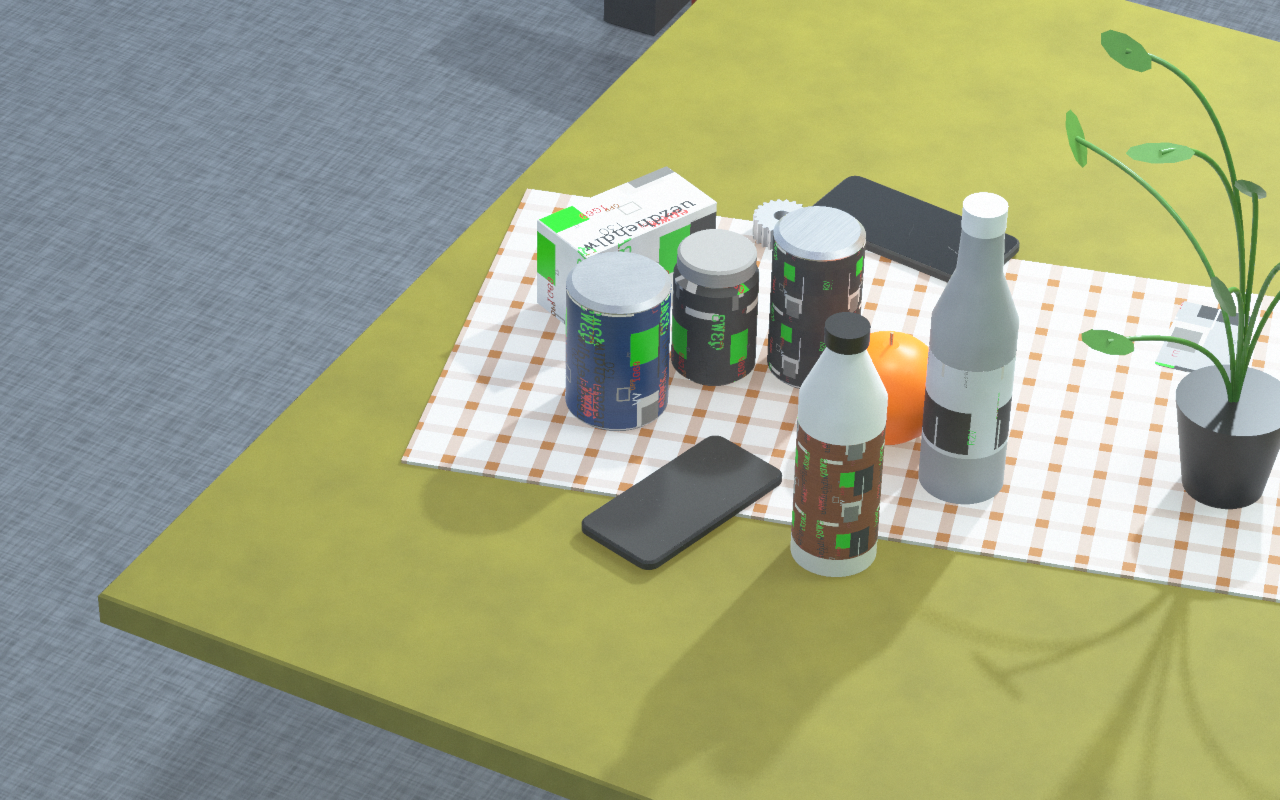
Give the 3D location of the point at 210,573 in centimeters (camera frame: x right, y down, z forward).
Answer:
(-29.1, 11.7, 245.9)

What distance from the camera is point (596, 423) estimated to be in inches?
101.65

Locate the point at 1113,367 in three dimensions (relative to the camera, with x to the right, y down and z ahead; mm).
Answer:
(347, -24, 2659)

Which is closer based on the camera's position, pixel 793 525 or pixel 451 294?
pixel 793 525

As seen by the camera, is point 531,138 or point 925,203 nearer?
point 925,203

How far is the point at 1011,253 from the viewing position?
276.2 cm

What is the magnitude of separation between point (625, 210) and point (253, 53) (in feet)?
5.984

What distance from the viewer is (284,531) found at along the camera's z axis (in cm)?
249.6

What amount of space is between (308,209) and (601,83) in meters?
0.434

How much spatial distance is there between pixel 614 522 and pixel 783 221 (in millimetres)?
260

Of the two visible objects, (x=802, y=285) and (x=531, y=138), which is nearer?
(x=802, y=285)

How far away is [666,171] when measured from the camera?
271.8cm

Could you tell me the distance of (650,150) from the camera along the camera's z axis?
288.4cm

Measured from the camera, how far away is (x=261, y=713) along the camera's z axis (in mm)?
3469

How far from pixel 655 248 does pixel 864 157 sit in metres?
0.281

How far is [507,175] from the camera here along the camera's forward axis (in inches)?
165.94

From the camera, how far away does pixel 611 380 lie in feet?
8.384
